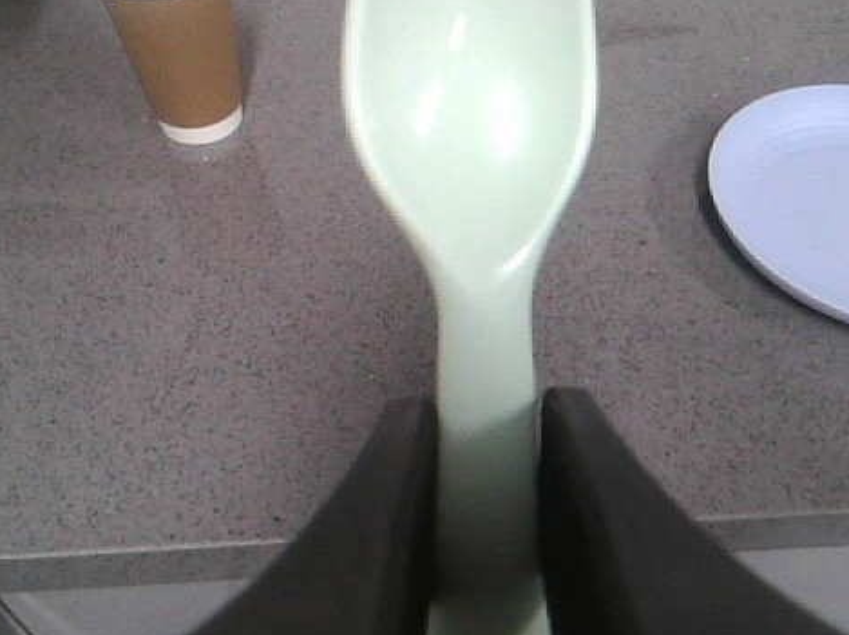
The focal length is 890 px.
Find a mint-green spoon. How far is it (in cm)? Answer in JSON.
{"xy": [473, 85], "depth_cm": 14.7}
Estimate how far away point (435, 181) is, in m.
0.138
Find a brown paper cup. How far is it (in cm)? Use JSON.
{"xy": [172, 29], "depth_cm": 55.9}
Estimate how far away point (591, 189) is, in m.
0.618
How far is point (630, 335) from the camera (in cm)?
53.4
